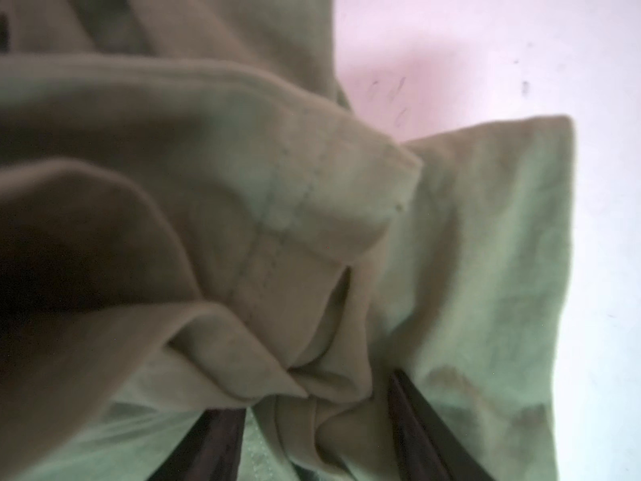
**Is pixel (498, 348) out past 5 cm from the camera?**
Yes

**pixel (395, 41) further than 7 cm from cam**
Yes

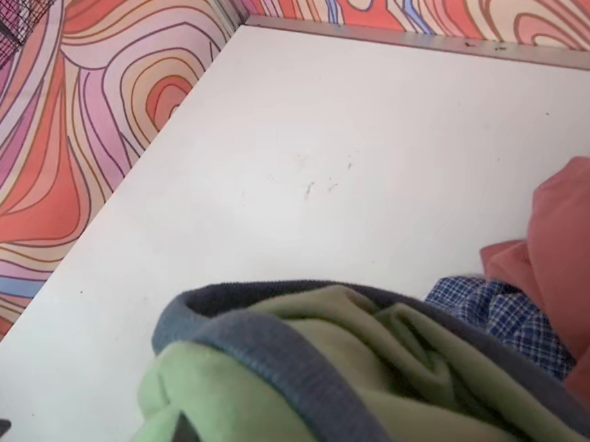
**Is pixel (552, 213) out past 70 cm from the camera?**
No

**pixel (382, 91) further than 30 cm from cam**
Yes

